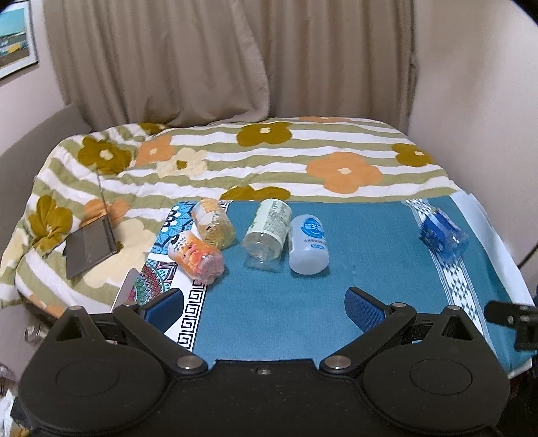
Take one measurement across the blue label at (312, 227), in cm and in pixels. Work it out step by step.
Physical size ~ 3.5 cm
Opposite edges: (303, 223), (324, 234)
Size in the image = sqrt((324 - 303)**2 + (234 - 223)**2) = 24 px
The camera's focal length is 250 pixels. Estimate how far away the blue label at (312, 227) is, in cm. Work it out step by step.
Distance from the camera = focal length * physical size / size in the image = 250 * 3.5 / 24 = 36.5 cm
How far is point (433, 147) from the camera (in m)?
1.070
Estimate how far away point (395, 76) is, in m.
1.158
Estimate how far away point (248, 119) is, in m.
1.284
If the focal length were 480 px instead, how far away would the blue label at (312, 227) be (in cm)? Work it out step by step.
Distance from the camera = focal length * physical size / size in the image = 480 * 3.5 / 24 = 70.0 cm
